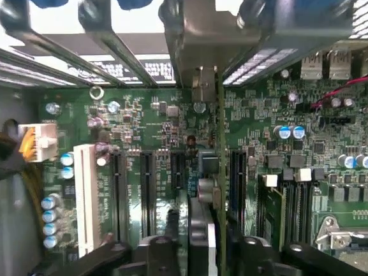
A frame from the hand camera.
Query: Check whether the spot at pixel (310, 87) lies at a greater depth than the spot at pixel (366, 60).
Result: yes
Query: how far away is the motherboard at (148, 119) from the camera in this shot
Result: about 17.1 centimetres
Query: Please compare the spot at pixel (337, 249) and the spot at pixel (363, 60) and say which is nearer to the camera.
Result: the spot at pixel (363, 60)
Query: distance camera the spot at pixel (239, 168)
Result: about 16.6 centimetres
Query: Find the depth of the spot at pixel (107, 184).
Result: about 17.4 centimetres
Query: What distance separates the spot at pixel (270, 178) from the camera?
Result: about 15.5 centimetres
